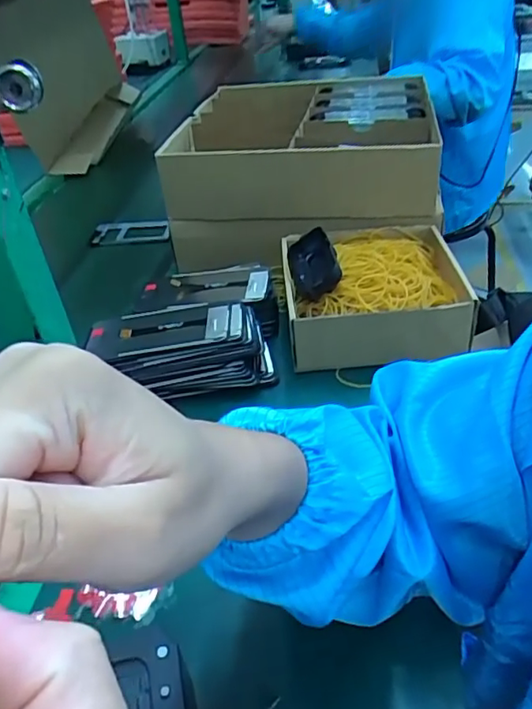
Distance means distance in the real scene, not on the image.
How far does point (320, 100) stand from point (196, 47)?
180.5 cm

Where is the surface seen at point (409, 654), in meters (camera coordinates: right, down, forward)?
(0.097, 0.203, 0.377)

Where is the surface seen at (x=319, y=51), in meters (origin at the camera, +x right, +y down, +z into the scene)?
(0.192, -1.092, 2.013)

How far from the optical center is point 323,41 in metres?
1.901

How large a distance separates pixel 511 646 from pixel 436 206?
1.646 feet

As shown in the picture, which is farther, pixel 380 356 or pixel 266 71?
pixel 266 71

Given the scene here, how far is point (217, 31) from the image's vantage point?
2.579 m

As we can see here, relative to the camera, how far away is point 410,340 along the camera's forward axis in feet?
1.903

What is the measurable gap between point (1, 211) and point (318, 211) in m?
0.420

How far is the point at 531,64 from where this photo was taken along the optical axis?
1.899 m

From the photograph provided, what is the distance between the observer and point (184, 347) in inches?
22.06

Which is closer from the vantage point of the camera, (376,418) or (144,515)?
(144,515)

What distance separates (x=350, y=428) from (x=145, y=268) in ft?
2.386

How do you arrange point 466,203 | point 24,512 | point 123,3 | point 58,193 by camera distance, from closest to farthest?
point 24,512 → point 58,193 → point 466,203 → point 123,3

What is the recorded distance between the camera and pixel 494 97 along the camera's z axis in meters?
1.121

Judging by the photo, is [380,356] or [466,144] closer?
[380,356]

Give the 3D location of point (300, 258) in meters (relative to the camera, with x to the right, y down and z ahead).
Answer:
(0.041, -0.114, 0.665)

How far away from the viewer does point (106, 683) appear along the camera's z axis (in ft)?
0.356

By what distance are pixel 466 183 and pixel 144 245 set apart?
779mm

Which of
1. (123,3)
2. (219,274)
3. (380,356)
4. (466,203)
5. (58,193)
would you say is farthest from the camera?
(123,3)

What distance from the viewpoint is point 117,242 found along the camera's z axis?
3.124 feet

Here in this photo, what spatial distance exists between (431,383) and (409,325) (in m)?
0.223

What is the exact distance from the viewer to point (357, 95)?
0.886 metres
